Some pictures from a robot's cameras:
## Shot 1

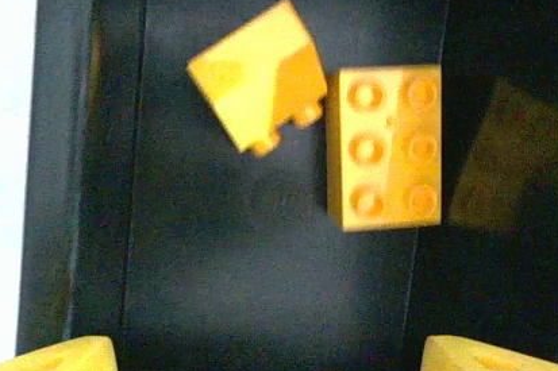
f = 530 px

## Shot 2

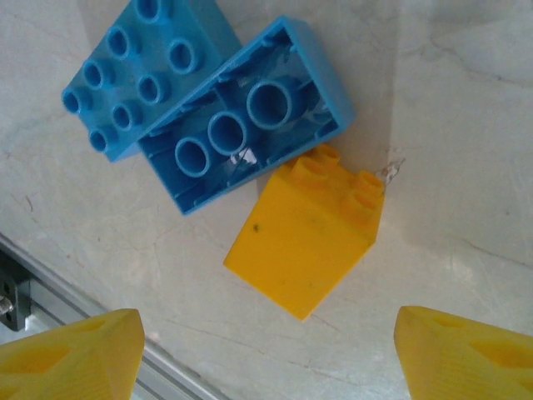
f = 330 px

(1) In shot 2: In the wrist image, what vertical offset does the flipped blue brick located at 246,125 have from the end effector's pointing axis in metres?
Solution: 0.051 m up
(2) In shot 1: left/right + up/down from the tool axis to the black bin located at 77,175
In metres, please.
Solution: 0.035 m to the left, 0.028 m up
